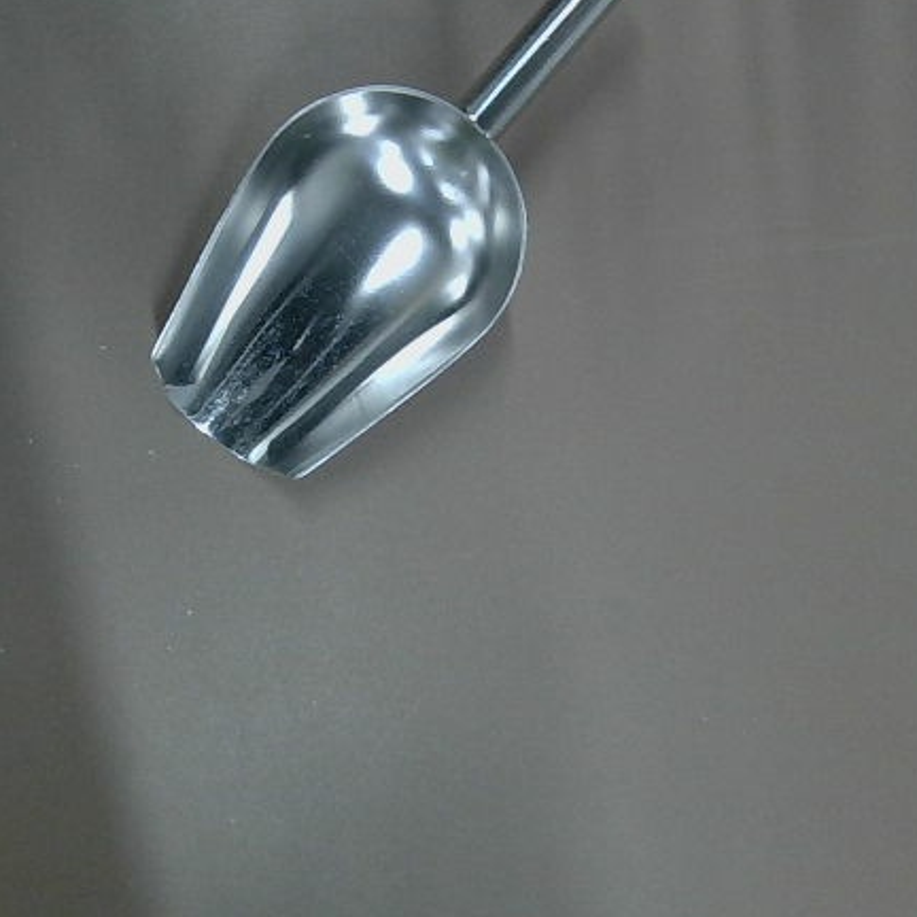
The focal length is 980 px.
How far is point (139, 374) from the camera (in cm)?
36.6
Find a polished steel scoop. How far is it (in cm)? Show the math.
Position in the image: (340, 285)
Edge pixels: (316, 101), (526, 219)
Apparent size = √((526 − 316)² + (219 − 101)²) = 241 px
Real size ≈ 8.0 cm
Depth = focal length × real size / apparent size = 980 × 8.0 / 241 = 32.5 cm
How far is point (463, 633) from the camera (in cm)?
39.6
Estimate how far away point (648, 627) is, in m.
0.405
